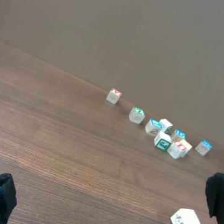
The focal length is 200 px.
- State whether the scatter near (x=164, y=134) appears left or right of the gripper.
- right
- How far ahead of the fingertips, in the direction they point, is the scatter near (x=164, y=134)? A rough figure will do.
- approximately 14 inches
